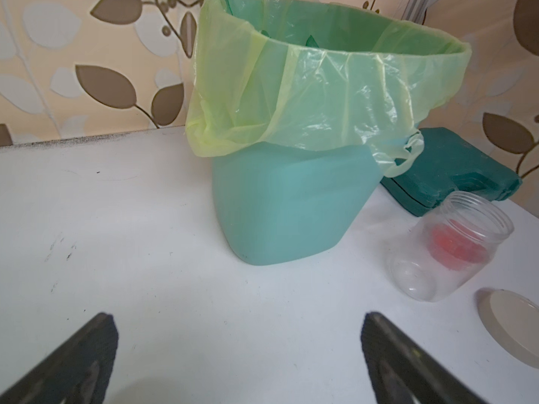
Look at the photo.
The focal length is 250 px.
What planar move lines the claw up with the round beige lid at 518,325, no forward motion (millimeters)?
Right: 337 millimeters; down: 192 millimeters
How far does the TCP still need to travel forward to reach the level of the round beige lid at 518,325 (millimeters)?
About 134 millimeters
